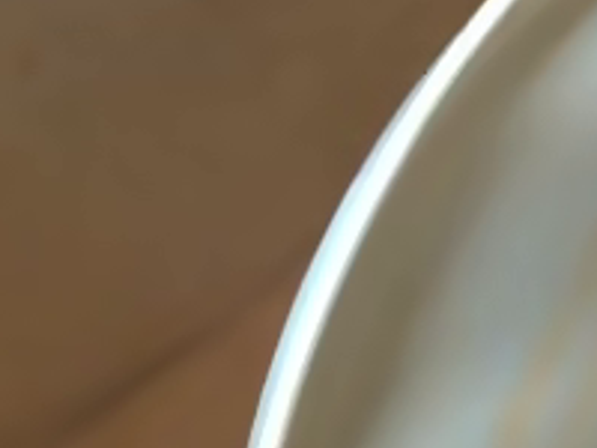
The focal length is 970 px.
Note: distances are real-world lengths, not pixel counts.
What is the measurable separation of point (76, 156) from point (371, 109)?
18.8cm

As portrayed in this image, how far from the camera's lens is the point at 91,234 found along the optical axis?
0.639 metres

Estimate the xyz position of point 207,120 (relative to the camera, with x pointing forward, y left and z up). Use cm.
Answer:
(60.0, 5.8, 6.4)

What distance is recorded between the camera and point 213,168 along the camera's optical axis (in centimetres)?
62.4

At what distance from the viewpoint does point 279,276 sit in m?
0.695

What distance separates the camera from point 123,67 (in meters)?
0.566

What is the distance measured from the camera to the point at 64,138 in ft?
1.927

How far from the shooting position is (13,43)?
1.779 ft

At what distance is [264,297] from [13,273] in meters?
0.177

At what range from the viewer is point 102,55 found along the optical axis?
1.830ft

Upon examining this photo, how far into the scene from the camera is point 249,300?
0.704 meters

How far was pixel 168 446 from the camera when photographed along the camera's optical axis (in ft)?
2.188

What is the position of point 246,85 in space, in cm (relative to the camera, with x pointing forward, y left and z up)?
(59.0, 3.3, 8.4)

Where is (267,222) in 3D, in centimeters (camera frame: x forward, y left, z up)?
(66.0, 2.3, 0.1)
